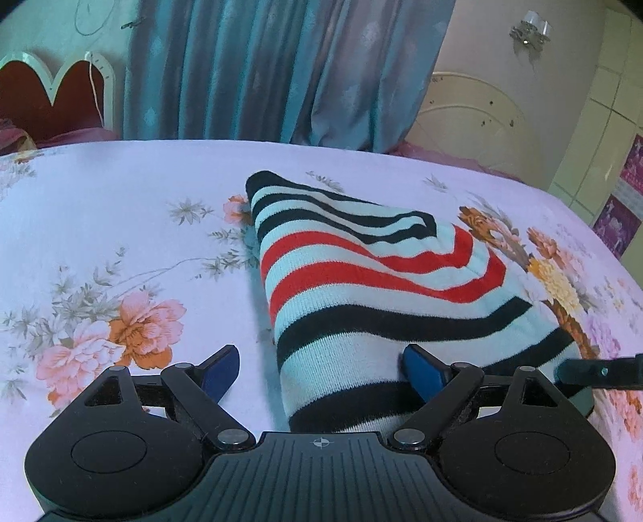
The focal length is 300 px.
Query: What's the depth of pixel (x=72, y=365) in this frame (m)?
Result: 0.148 m.
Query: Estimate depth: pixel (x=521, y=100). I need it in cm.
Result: 153.0 cm.
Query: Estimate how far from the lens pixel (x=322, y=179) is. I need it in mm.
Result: 420 mm.
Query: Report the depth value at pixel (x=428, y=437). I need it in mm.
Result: 60 mm.
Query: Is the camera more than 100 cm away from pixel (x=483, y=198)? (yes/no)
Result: No.
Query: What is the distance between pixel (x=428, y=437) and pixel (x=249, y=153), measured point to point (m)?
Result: 0.473 m.
